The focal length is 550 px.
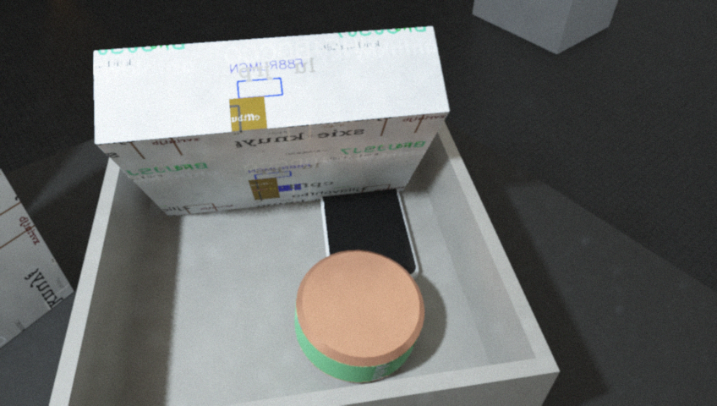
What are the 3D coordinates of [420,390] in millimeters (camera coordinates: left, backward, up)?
(-32, -280, -96)

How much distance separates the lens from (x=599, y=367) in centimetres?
37.2

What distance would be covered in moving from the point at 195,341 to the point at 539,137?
53.88 inches

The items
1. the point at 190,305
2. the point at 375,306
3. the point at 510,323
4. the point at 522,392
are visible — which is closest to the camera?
the point at 522,392

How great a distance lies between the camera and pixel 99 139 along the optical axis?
0.307 metres

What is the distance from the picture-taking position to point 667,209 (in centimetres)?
136.1

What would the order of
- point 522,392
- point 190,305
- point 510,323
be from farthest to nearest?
point 190,305
point 510,323
point 522,392

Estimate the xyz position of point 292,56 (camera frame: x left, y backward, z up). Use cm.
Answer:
(4.0, -33.1, 8.9)

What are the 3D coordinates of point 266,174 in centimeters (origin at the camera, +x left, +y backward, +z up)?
(6.6, -39.7, 2.1)

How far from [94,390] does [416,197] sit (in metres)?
0.288

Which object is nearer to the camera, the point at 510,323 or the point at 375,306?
the point at 510,323

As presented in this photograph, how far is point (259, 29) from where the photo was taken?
2.005 meters

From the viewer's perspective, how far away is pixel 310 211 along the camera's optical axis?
47.1 cm

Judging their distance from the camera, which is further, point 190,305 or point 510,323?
point 190,305

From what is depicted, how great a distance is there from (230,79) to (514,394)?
0.241 metres

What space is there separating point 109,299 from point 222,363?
0.084 m

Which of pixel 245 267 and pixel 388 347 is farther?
pixel 245 267

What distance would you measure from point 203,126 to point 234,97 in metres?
0.025

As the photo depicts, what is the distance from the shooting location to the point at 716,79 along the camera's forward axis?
1.786 metres

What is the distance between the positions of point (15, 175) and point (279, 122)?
329 millimetres

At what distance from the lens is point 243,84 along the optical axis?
0.324 metres

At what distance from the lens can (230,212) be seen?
46.9cm

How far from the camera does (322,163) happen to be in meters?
0.391
